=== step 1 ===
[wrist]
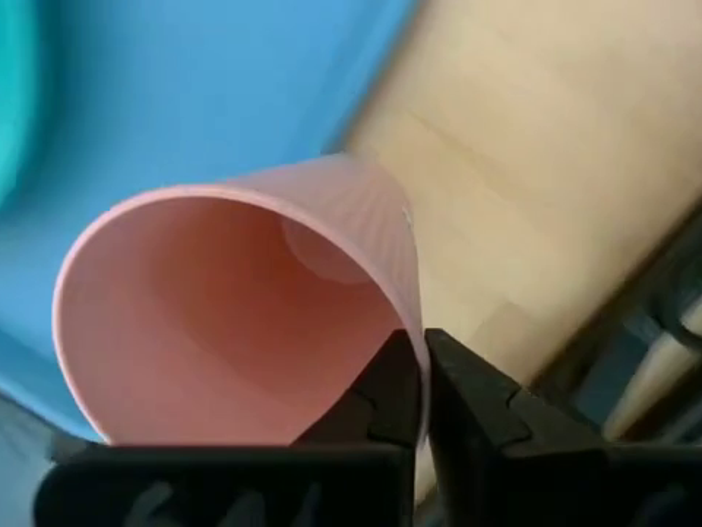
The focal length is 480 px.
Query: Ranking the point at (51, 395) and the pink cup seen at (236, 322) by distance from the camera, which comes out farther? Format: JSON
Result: {"answer": "point at (51, 395)"}
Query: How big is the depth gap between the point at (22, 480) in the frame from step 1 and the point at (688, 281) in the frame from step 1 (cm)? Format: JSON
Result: {"answer_cm": 44.6}
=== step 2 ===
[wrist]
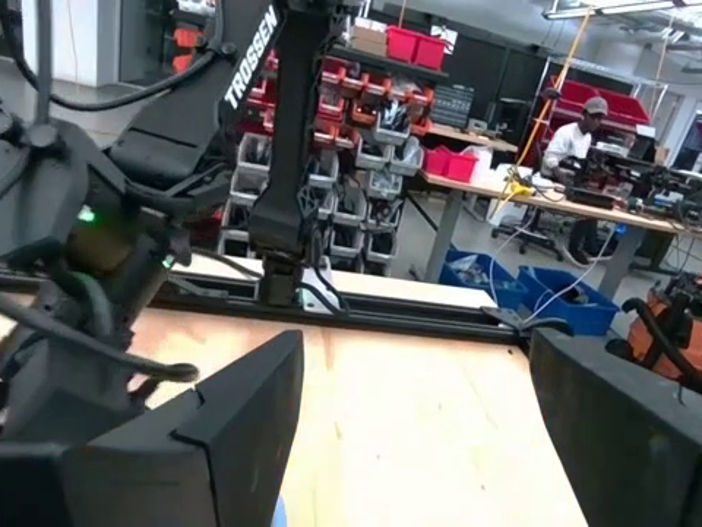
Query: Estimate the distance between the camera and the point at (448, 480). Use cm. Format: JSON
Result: {"answer_cm": 42.8}
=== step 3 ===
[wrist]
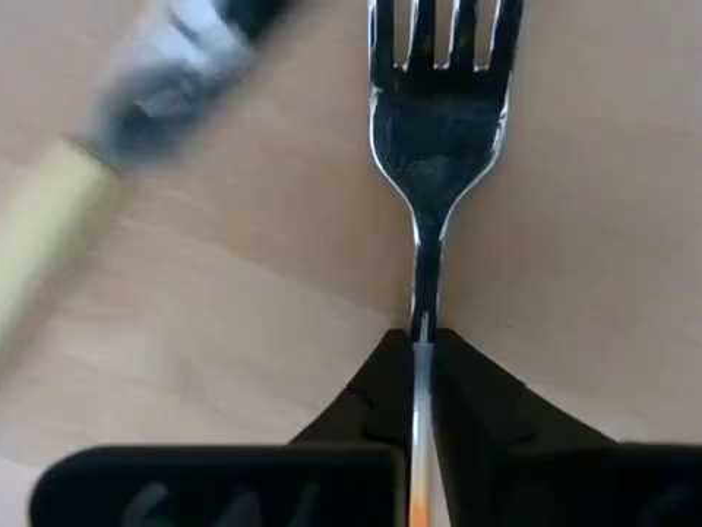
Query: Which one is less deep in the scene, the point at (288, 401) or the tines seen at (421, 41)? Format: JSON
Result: {"answer": "tines seen at (421, 41)"}
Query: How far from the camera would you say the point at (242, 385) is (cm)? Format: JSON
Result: {"answer_cm": 12.2}
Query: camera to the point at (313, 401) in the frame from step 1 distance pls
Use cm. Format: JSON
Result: {"answer_cm": 14.1}
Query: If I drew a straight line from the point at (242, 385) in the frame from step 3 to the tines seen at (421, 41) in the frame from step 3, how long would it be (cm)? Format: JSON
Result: {"answer_cm": 9.0}
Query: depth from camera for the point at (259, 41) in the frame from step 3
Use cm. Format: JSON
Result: {"answer_cm": 8.9}
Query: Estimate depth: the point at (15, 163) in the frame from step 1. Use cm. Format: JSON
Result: {"answer_cm": 23.6}
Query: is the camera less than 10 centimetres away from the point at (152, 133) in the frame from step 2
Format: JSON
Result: {"answer": false}
